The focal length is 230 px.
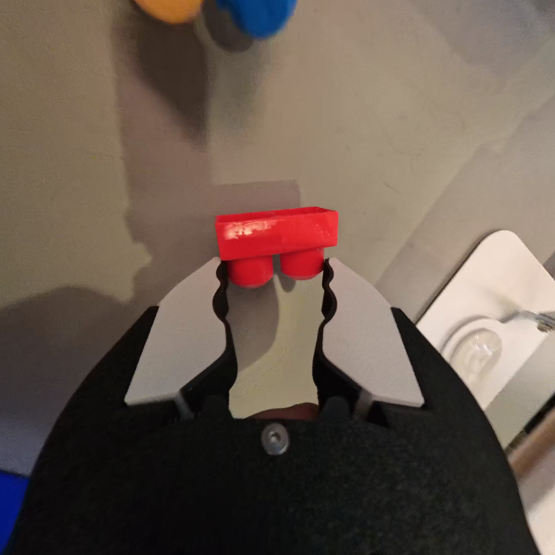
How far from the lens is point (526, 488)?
0.360 feet

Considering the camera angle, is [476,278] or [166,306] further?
[476,278]

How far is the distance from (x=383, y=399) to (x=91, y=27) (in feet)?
0.71

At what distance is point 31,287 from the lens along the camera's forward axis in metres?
0.15

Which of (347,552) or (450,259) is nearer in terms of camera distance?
(347,552)

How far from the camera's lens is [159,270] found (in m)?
0.16

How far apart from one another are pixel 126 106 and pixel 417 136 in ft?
0.66

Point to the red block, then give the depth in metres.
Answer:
[276, 234], 0.118 metres

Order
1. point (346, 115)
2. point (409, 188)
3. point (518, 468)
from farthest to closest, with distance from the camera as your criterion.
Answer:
point (409, 188) → point (346, 115) → point (518, 468)

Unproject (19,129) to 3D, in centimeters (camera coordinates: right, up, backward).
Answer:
(-14.1, 8.1, -12.7)

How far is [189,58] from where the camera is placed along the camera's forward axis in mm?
135

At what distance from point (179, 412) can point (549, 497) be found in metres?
0.16

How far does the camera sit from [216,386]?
7.0 centimetres

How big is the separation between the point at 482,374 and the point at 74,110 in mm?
408

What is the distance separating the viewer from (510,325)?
0.809 ft

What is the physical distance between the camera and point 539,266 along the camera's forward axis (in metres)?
0.24

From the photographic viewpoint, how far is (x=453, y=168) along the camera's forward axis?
192 mm

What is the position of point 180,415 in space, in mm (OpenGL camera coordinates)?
(-26, -37, -63)
